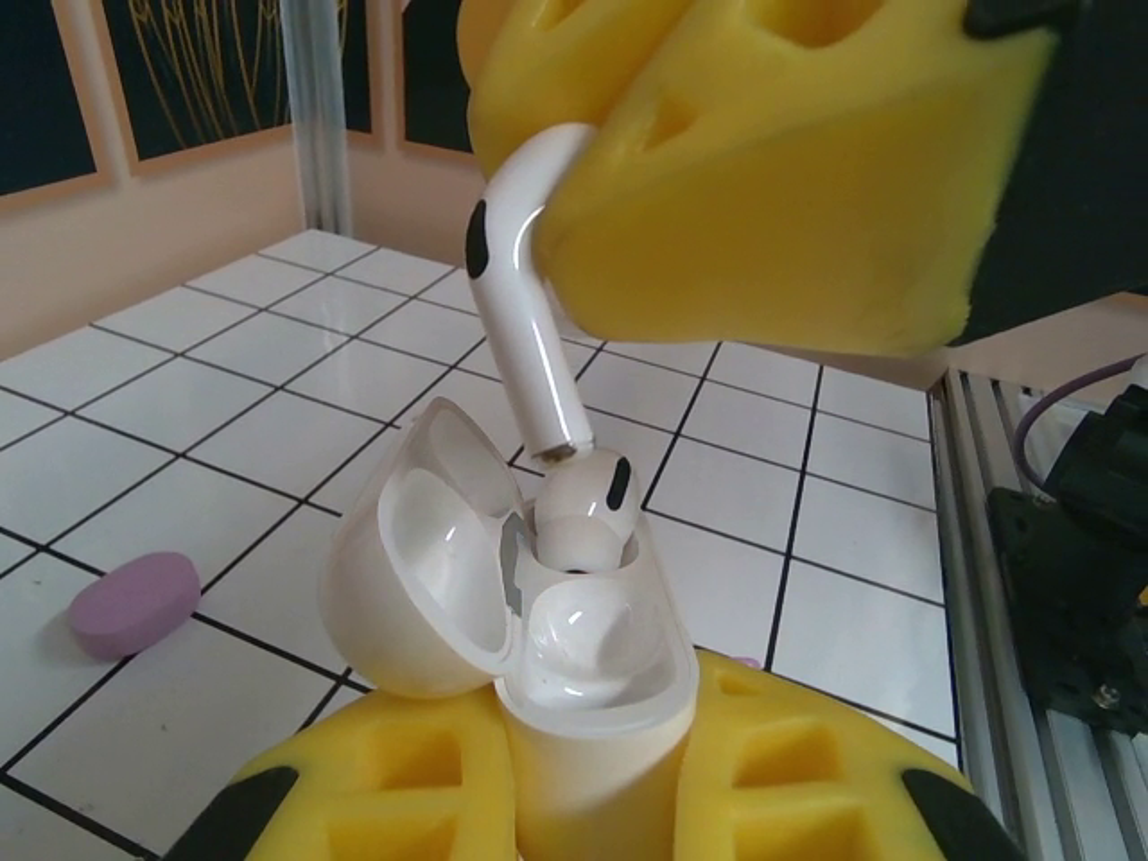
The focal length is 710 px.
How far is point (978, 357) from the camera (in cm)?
70.1
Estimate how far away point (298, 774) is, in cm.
6.2
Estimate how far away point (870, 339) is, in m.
0.065
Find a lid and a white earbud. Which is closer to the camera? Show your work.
Lid: pixel (420, 601), depth ≈ 6.2 cm
White earbud: pixel (587, 501), depth ≈ 9.7 cm
Comparison: 6.2 < 9.7
Closer to the camera: lid
